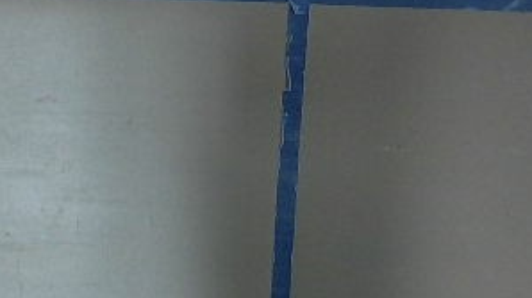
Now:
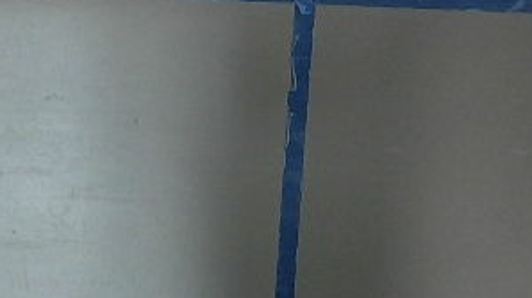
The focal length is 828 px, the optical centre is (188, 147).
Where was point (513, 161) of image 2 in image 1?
[509, 161]
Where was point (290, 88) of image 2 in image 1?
[284, 88]
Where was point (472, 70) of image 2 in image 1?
[468, 69]
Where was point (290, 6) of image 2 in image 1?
[284, 6]
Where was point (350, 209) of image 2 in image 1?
[346, 210]
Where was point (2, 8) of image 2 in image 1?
out of view
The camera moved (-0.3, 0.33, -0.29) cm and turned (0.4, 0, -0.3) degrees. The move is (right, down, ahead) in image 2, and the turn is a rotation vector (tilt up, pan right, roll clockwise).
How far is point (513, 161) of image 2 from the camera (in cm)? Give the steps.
In image 1: (509, 161)
Lens distortion: small
With the camera's turn undone = (509, 161) rotated by (-0.4, 0, 0.3) degrees = (509, 168)
Disparity in y = 168 - 161 = 7 px, too small to triangulate
Depth ~ 41.1 cm
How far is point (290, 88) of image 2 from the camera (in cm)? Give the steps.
In image 1: (284, 88)
Lens distortion: small
With the camera's turn undone = (284, 88) rotated by (-0.4, 0, 0.3) degrees = (284, 94)
Disparity in x = 284 - 290 = -6 px, too small to triangulate
Depth ~ 40.3 cm
